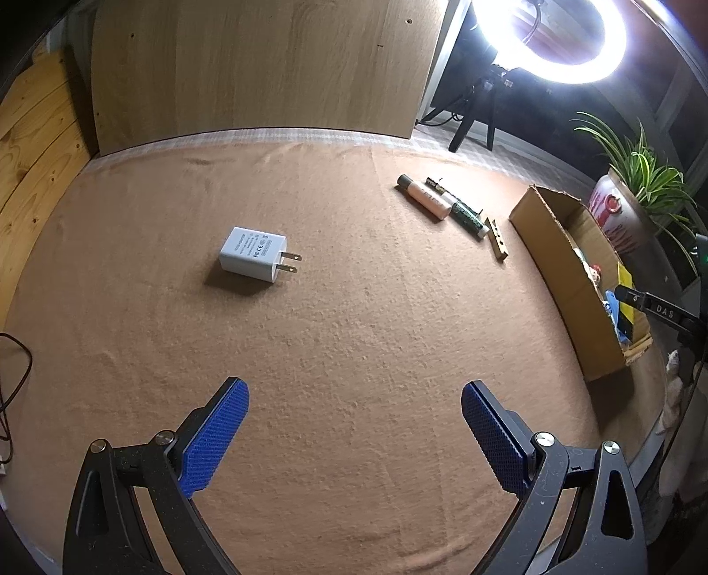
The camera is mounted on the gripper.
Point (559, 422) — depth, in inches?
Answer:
7.6 inches.
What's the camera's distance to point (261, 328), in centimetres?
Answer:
18.9 centimetres.
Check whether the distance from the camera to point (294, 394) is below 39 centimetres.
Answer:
Yes.
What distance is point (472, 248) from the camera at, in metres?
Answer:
0.275 metres.
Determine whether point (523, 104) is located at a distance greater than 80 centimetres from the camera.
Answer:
No.
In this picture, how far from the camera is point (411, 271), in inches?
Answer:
9.5 inches.
